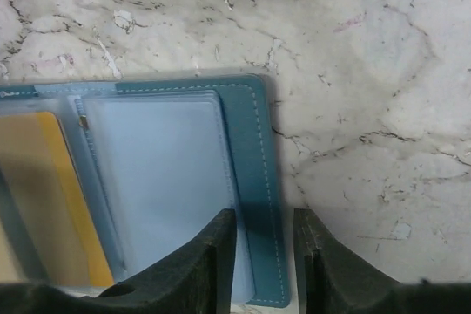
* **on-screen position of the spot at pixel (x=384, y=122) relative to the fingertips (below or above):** above
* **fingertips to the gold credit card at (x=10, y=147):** 11 centimetres
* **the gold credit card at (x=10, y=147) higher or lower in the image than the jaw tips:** higher
